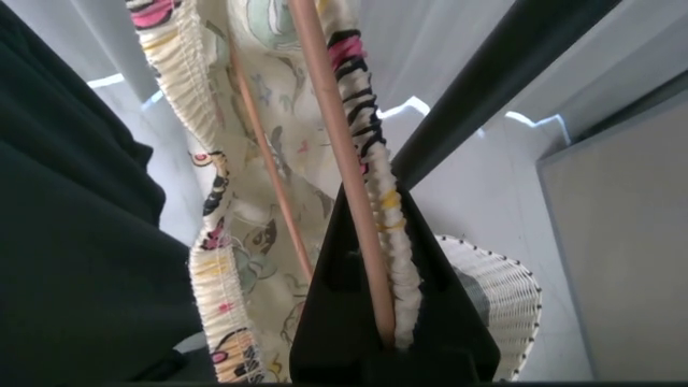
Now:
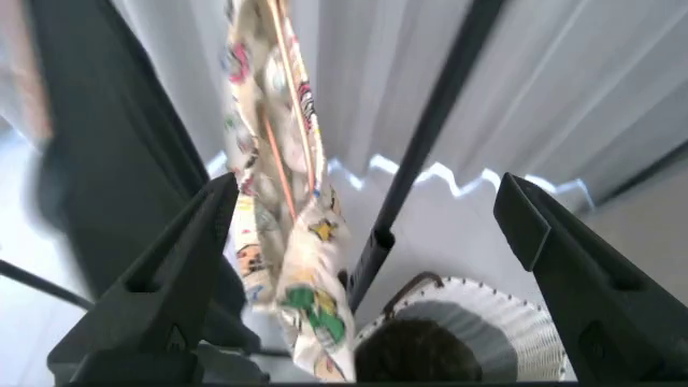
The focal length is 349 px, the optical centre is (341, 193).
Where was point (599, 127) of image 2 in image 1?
[591, 58]
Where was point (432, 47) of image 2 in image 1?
out of view
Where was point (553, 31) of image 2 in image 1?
out of view
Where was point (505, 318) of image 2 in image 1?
[481, 269]
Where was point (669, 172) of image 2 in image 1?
[654, 112]
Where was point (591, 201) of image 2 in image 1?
[568, 137]
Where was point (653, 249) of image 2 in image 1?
[623, 191]
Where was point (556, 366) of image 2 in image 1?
[530, 318]
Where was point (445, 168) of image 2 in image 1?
[422, 100]
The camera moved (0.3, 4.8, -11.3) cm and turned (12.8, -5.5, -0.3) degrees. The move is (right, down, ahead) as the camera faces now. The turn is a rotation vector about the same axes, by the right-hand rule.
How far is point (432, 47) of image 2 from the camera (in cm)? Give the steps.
Match in image 1: out of view, so can't triangulate
Depth by eye ≈ 90.5 cm
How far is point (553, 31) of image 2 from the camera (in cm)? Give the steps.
Match in image 1: out of view, so can't triangulate
Depth by eye ≈ 85.0 cm
